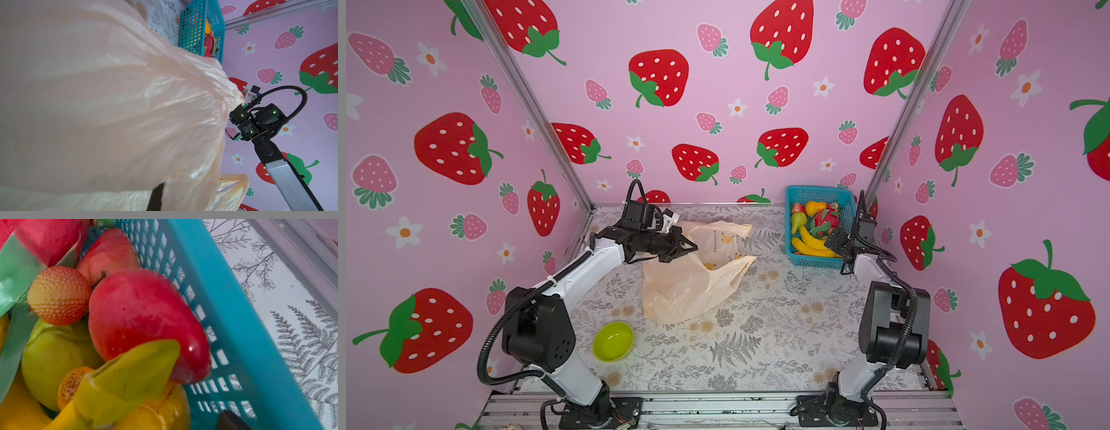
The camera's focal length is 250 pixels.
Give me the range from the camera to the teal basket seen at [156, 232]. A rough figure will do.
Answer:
145 millimeters
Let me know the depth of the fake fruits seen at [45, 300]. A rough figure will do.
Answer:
131 millimeters
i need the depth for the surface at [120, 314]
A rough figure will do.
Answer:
125 millimeters
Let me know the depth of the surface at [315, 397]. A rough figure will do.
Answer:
207 millimeters
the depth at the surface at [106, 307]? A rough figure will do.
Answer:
130 millimeters
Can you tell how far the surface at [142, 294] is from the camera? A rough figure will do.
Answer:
125 millimeters
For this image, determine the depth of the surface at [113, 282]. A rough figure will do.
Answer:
134 millimeters
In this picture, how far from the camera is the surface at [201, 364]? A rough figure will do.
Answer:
123 millimeters
